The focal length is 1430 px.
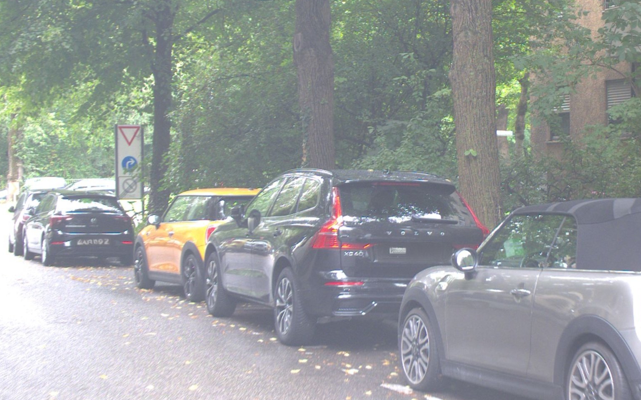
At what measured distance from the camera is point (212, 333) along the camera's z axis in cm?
1407

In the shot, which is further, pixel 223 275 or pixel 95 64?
pixel 95 64

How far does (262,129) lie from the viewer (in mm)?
28677

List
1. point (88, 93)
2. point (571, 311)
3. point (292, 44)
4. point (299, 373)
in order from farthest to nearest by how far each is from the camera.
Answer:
point (88, 93) > point (292, 44) > point (299, 373) > point (571, 311)

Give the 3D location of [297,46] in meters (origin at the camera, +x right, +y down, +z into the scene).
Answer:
(-0.44, -2.90, 27.15)

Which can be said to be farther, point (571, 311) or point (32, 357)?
point (32, 357)

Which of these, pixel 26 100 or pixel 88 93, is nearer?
pixel 26 100

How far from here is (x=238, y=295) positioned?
15766 millimetres

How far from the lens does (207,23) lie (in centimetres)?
3292

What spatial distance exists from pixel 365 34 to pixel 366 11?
2.70 metres

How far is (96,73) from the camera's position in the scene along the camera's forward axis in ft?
115

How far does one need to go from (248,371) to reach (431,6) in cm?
1947

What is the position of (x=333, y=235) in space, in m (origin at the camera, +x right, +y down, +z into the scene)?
(0.12, 0.31, 12.67)

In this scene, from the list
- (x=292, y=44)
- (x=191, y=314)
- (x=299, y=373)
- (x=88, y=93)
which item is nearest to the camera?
(x=299, y=373)

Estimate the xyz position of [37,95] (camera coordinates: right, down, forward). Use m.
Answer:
(-6.85, -2.51, 34.67)

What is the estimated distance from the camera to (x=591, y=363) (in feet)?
27.3

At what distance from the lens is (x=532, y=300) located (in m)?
8.97

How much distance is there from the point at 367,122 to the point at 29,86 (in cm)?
930

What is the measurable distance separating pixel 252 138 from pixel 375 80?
2.77m

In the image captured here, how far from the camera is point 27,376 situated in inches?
430

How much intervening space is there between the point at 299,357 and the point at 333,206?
1440 millimetres

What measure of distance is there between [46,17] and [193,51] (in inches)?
179

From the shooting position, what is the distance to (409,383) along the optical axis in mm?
10768
